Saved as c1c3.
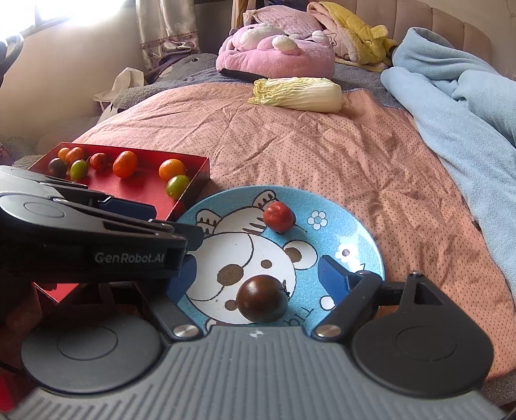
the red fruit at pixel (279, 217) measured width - 3.4cm
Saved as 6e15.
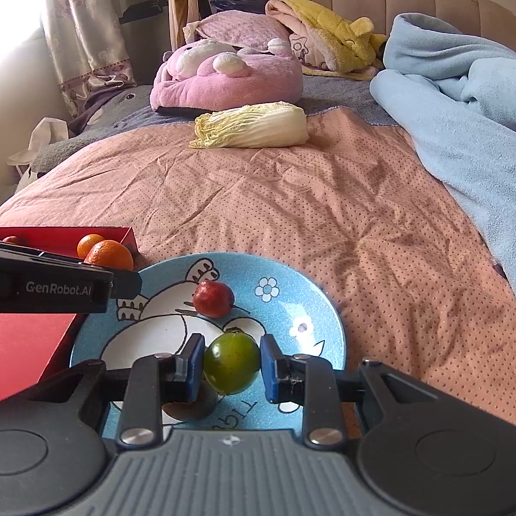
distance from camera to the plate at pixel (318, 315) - 24.0cm
